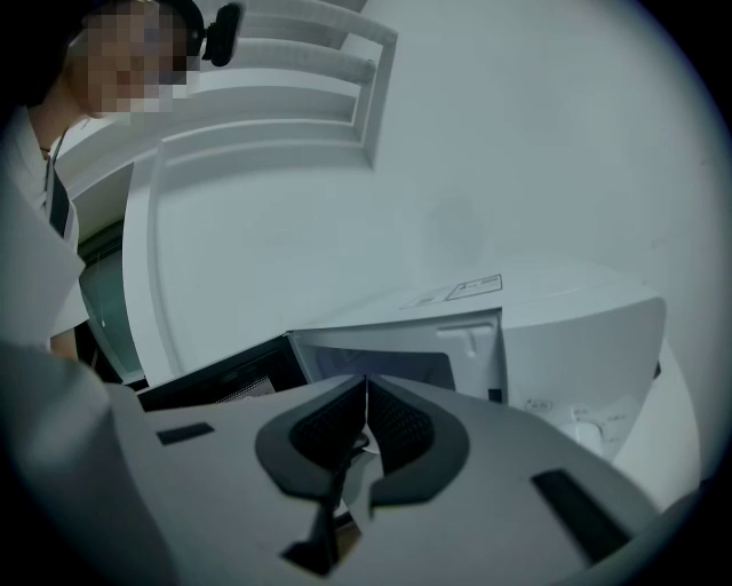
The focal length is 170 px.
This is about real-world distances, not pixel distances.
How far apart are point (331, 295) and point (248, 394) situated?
0.364 m

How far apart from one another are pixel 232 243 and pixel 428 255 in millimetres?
648

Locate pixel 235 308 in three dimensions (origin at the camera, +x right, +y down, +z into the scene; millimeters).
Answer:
(-364, 56, 413)

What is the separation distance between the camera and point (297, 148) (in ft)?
1.858

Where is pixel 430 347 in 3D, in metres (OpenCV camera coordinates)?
(0.047, 0.043, 0.119)

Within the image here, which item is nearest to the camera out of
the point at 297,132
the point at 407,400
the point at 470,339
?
the point at 407,400

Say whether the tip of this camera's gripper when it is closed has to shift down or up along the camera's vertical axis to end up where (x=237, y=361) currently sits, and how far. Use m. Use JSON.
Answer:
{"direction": "down", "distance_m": 0.063}

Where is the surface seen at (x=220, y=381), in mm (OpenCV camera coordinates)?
(-225, 144, 201)

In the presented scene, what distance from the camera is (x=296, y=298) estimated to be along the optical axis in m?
0.501

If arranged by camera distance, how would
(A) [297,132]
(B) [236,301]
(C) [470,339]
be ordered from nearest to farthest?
(C) [470,339]
(B) [236,301]
(A) [297,132]

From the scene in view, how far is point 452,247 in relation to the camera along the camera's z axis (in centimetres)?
52.8

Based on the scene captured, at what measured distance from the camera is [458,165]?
1.402ft

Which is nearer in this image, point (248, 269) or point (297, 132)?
point (248, 269)

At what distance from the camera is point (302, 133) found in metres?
0.584

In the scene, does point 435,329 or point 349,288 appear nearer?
point 435,329

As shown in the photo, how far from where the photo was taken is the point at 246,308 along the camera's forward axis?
1.406 ft

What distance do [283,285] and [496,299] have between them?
1.682 feet

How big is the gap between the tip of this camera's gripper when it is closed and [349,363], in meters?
0.306

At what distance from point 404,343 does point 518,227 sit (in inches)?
18.73

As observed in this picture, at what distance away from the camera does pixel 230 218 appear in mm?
432

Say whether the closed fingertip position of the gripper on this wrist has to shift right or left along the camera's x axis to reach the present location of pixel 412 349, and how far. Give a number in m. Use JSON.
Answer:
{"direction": "right", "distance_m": 0.044}

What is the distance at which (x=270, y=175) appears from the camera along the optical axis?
0.505 metres

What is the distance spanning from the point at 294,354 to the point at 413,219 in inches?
23.24

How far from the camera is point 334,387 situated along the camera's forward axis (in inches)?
3.47

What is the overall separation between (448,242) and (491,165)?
0.266 metres

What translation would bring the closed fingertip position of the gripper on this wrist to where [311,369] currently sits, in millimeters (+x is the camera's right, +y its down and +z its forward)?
(-95, 99, 194)
